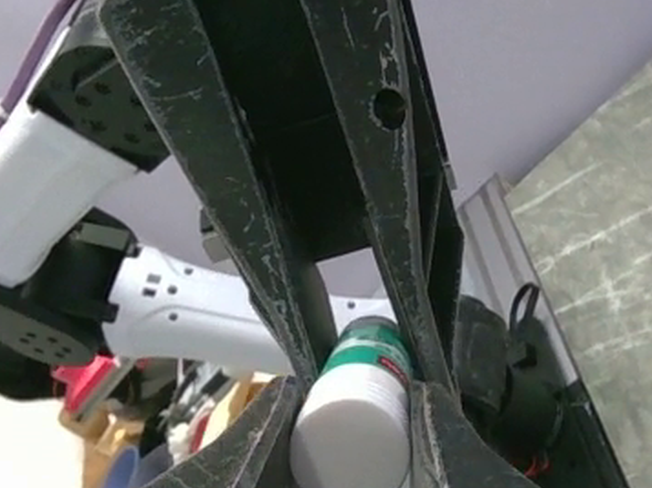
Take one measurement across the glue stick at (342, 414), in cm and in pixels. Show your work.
Physical span ≈ 1.7 cm
Edge pixels: (300, 414), (408, 416)
Apparent span = sqrt((408 - 300)^2 + (416 - 414)^2) = 108 px
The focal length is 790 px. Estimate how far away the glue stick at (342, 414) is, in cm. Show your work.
Distance = focal length * physical span / apparent span = 790 * 1.7 / 108 = 12.4 cm
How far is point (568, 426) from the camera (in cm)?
58.2
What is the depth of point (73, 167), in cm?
36.2
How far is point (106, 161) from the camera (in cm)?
35.2
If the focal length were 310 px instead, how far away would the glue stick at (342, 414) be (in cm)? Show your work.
Distance = focal length * physical span / apparent span = 310 * 1.7 / 108 = 4.9 cm
